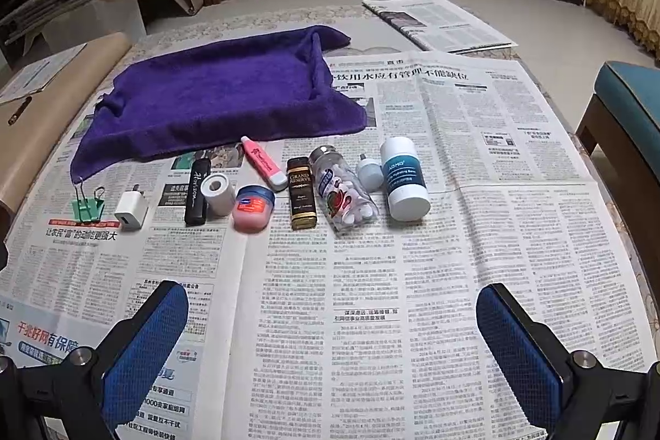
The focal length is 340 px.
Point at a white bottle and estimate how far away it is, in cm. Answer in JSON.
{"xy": [403, 178], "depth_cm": 28.6}
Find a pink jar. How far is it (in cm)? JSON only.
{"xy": [253, 207], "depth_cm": 29.6}
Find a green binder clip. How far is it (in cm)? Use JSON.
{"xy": [88, 210], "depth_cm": 32.9}
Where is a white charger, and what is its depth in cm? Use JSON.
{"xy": [131, 210], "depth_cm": 29.7}
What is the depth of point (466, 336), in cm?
22.5
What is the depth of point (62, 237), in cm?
30.9
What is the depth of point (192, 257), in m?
0.29
